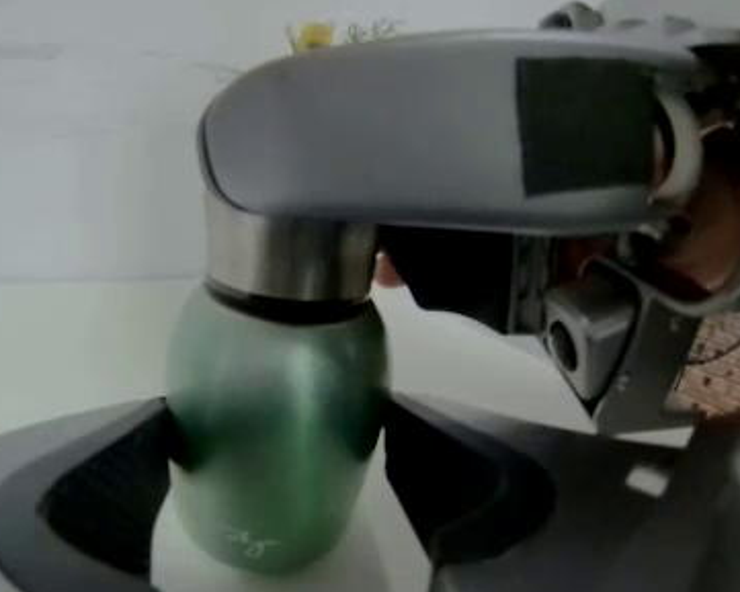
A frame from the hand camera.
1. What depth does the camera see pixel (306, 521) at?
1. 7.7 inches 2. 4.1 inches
2
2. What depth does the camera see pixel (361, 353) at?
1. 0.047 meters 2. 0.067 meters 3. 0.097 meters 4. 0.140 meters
3
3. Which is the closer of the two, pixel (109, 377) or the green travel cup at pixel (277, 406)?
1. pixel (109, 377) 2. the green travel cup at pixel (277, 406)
2
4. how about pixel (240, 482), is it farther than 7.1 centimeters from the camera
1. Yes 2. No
1
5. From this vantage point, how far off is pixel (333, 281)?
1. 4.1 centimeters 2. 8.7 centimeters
2
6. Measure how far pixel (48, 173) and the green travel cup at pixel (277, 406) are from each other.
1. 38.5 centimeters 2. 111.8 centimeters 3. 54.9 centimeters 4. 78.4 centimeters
1
